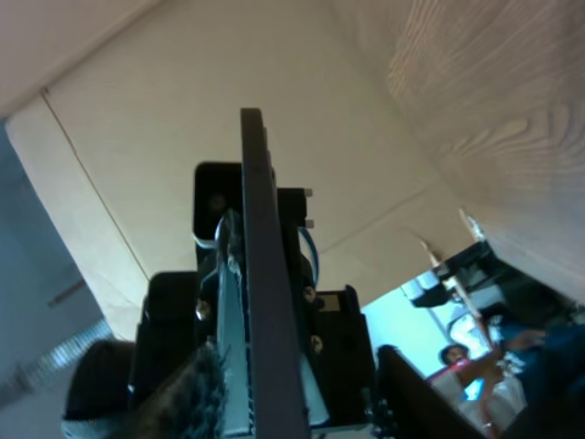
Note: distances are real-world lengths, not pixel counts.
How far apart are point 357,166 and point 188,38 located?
0.471 meters

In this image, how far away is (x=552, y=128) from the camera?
1.032 ft

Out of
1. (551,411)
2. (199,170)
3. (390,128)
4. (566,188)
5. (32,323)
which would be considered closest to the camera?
(199,170)

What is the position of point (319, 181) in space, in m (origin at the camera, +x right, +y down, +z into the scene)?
(0.059, -0.082, 0.845)

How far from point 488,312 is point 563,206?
123.81 inches

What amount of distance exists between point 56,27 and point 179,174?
0.356 m

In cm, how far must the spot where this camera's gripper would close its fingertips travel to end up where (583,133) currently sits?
29.8

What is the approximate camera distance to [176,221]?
91.8 centimetres

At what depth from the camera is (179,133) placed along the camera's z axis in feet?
2.956

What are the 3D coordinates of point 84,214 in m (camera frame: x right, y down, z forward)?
(-0.503, -0.014, 0.974)

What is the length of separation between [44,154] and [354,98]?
761mm

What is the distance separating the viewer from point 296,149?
2.789 ft

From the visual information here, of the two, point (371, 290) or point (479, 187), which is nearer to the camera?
point (479, 187)

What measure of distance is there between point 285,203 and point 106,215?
874mm

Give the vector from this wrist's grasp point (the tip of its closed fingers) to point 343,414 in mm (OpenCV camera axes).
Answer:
(16, 41, 57)

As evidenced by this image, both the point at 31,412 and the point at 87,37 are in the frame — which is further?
the point at 31,412

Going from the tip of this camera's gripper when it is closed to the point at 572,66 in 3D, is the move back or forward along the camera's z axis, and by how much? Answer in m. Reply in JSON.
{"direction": "forward", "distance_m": 0.155}

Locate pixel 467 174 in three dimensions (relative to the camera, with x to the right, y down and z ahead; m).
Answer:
(0.286, -0.073, 0.634)

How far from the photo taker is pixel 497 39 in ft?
1.019

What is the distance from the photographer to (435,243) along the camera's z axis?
81.7 cm

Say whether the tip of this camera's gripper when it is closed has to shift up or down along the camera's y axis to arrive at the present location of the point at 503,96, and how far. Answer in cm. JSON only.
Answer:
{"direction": "up", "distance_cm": 14.9}

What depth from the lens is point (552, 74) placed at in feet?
0.897

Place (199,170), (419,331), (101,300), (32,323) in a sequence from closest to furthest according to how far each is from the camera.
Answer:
(199,170), (101,300), (32,323), (419,331)

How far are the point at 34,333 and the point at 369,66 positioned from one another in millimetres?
2321

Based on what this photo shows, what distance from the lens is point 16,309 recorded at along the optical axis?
223.2 cm

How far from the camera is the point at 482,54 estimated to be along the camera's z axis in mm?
349

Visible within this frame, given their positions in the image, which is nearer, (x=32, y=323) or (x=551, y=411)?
(x=551, y=411)
